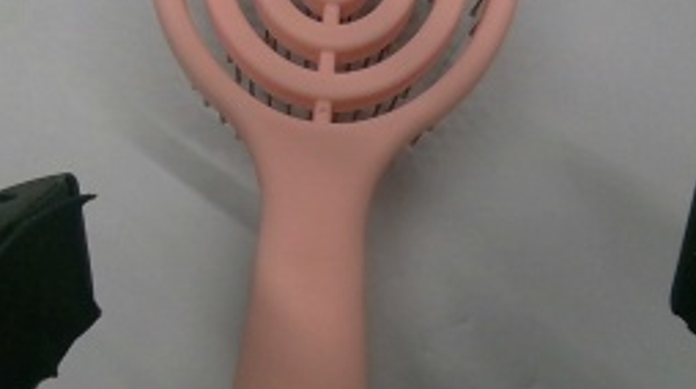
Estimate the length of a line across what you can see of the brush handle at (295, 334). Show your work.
Physical span ~ 2.0 cm
Edge pixels: (245, 333), (363, 336)
Span in pixels = sqrt((363 - 245)**2 + (336 - 333)**2) = 118 px
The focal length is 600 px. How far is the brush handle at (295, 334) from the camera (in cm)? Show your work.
Depth = focal length * physical span / span in pixels = 600 * 2.0 / 118 = 10.2 cm
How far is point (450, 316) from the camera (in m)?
0.13
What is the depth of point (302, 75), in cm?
11.5
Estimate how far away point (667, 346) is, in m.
0.12
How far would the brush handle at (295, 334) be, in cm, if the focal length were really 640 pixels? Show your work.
Depth = focal length * physical span / span in pixels = 640 * 2.0 / 118 = 10.8 cm
